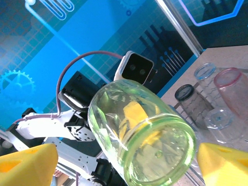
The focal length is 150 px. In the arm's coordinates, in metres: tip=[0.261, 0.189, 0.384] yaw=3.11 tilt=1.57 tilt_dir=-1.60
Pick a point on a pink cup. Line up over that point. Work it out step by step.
Pink cup: pixel (232, 85)
Spot straight below the gripper: (129, 153)
Error right in the image: about 0.140 m
Error up in the image: about 0.252 m
Image right, in the arm's axes = (cos(yaw), sin(yaw)) = (cos(3.11), sin(3.11)) = (-1.000, 0.032)
Image up, in the arm's axes = (-sin(yaw), cos(yaw)) = (-0.032, -1.000)
Move = error right * image right + error up * image up = 0.140 * (-1.000, 0.032) + 0.252 * (-0.032, -1.000) = (-0.148, -0.248) m
New position = tip + move = (0.261, 0.189) + (-0.148, -0.248) = (0.113, -0.059) m
Distance to move = sqrt((-0.148)^2 + (-0.248)^2) = 0.289 m
Already lined up (within 0.02 m)? 0.289 >= 0.02, so no
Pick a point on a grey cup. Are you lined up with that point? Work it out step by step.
Grey cup: pixel (186, 93)
Spot straight below the gripper: (129, 153)
Error right in the image: about 0.050 m
Error up in the image: about 0.325 m
Image right, in the arm's axes = (cos(yaw), sin(yaw)) = (cos(3.11), sin(3.11)) = (-1.000, 0.032)
Image up, in the arm's axes = (-sin(yaw), cos(yaw)) = (-0.032, -1.000)
Move = error right * image right + error up * image up = 0.050 * (-1.000, 0.032) + 0.325 * (-0.032, -1.000) = (-0.060, -0.323) m
New position = tip + move = (0.261, 0.189) + (-0.060, -0.323) = (0.201, -0.134) m
Distance to move = sqrt((-0.060)^2 + (-0.323)^2) = 0.329 m
Lined up (within 0.02 m)? 0.329 >= 0.02, so no
